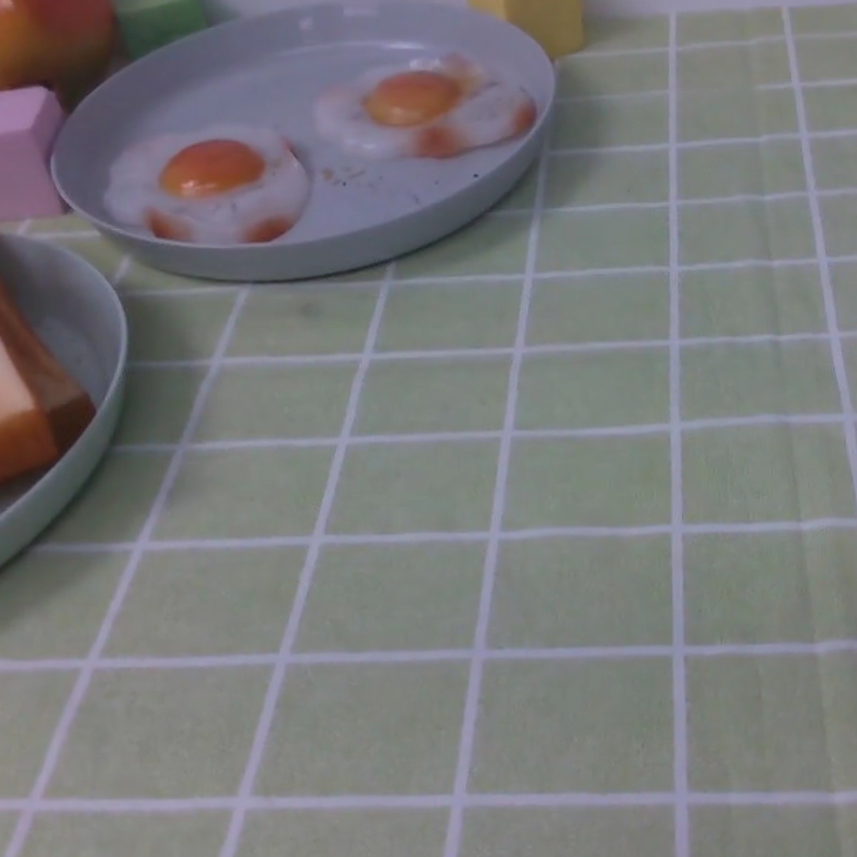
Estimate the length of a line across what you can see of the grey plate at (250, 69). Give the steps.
Real span: about 18.8 cm
Edge pixels: (59, 185), (553, 99)
Span in pixels = sqrt((553 - 59)^2 + (185 - 99)^2) = 501 px
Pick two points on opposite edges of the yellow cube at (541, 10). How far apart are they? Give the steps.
Real span: about 4.3 cm
Edge pixels: (480, 10), (582, 10)
Span in pixels = 582 - 480 = 102 px
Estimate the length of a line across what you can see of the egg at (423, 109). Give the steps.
Real span: about 8.5 cm
Edge pixels: (317, 127), (527, 93)
Span in pixels = sqrt((527 - 317)^2 + (127 - 93)^2) = 213 px
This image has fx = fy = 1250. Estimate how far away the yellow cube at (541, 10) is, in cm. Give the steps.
Depth = focal length * real span / span in pixels = 1250 * 4.3 / 102 = 52.7 cm
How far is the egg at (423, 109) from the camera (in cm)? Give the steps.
Depth = focal length * real span / span in pixels = 1250 * 8.5 / 213 = 49.9 cm
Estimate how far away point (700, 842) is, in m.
0.263
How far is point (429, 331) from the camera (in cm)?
40.4
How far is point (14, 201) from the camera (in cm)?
47.5
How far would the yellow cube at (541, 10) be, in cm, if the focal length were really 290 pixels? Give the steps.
Depth = focal length * real span / span in pixels = 290 * 4.3 / 102 = 12.2 cm
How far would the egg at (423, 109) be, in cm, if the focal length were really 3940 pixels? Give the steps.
Depth = focal length * real span / span in pixels = 3940 * 8.5 / 213 = 157.2 cm
